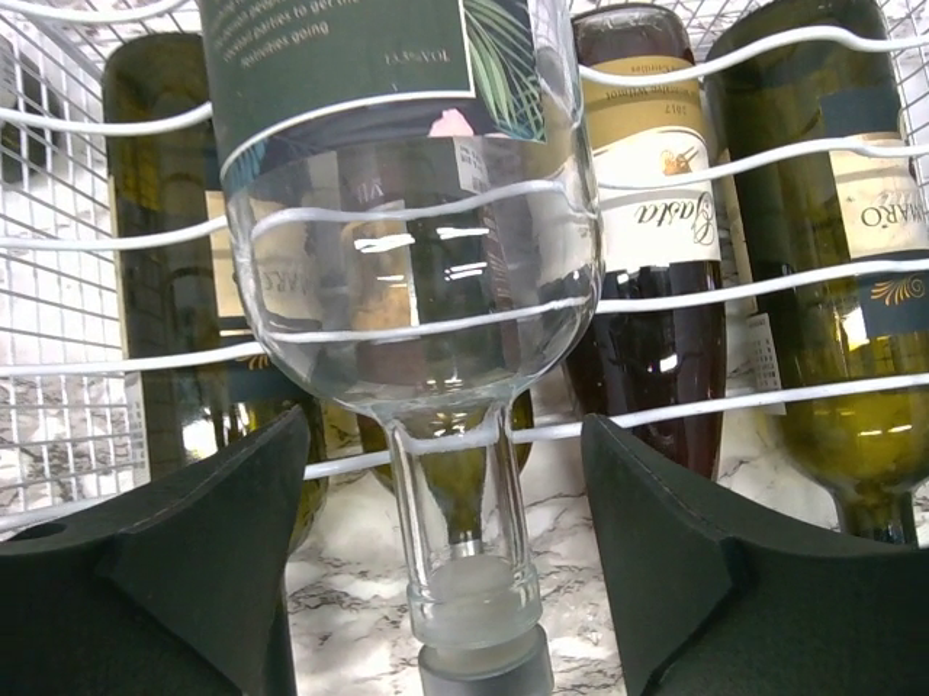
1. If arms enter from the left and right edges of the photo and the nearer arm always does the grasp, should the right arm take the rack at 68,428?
No.
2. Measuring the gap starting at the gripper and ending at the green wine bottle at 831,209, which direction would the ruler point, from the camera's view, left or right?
Right.
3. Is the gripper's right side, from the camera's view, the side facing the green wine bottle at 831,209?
Yes.
